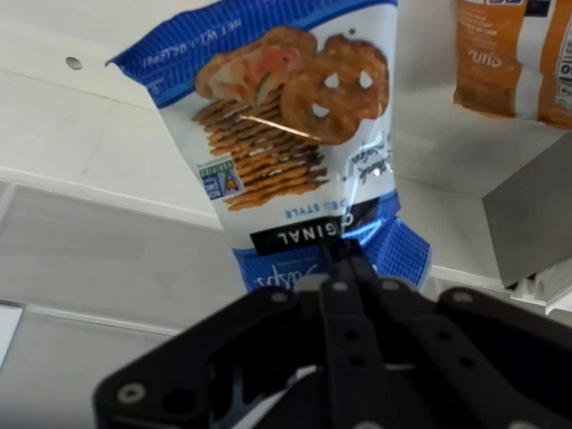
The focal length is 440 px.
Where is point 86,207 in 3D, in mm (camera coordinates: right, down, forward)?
(-214, -8, 455)

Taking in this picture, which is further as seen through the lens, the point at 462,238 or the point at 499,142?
the point at 462,238

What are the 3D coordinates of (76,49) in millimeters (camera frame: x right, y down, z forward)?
(-189, -148, 383)

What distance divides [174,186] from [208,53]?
33.9 cm

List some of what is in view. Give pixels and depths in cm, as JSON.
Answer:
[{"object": "packet", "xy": [269, 136], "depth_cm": 14.6}]

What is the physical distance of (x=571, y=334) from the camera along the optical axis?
112mm

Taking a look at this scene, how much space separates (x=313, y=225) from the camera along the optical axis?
154 millimetres

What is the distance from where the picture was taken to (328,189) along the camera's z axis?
15.0 centimetres

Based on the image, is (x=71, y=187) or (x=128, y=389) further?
(x=71, y=187)

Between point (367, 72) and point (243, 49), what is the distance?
39mm

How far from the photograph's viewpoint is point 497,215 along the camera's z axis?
0.514m

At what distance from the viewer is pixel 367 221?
157mm

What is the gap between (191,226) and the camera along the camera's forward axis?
47.3 centimetres

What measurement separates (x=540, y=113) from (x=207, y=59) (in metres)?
0.276

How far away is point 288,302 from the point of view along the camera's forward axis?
0.114 metres

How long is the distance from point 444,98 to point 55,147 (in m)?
0.391

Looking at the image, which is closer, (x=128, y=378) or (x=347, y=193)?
(x=128, y=378)

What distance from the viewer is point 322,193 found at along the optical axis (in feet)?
0.494
